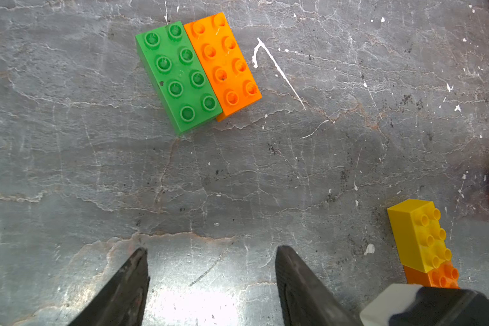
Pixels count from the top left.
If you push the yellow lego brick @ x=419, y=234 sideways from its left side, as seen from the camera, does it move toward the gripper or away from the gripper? away from the gripper
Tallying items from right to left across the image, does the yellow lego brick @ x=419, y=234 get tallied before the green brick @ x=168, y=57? yes
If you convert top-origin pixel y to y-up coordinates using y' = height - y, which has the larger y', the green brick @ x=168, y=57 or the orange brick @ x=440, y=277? the green brick
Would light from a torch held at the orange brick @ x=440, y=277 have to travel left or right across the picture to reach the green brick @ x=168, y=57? left
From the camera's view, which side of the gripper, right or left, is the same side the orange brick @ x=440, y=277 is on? right
